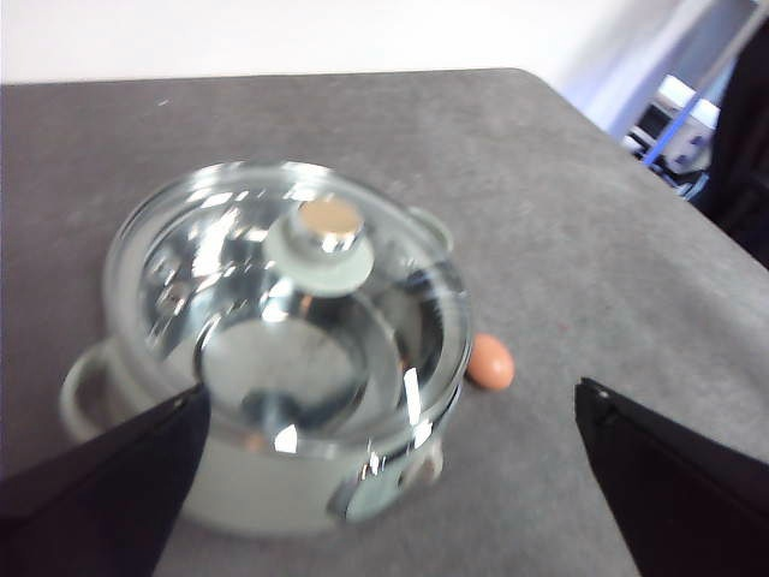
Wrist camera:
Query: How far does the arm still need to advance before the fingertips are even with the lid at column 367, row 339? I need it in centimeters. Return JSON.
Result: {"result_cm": 31.8}
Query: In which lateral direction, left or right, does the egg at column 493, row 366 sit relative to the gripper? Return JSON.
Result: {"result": "right"}
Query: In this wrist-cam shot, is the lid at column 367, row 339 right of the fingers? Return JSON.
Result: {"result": false}
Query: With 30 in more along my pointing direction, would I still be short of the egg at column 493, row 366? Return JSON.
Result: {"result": false}
